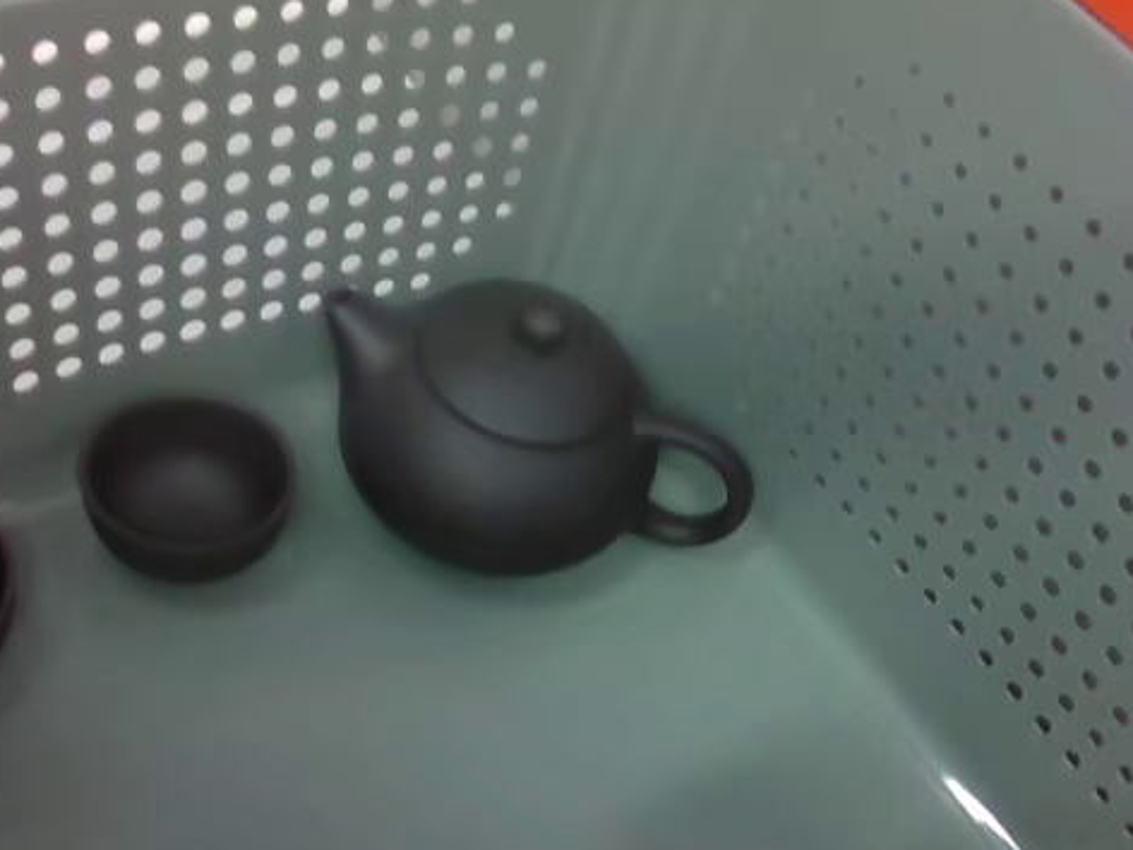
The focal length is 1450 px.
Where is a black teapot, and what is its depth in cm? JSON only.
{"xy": [510, 443], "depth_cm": 32.5}
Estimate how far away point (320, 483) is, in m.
0.359
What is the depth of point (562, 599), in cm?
36.0
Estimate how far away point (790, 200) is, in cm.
33.0
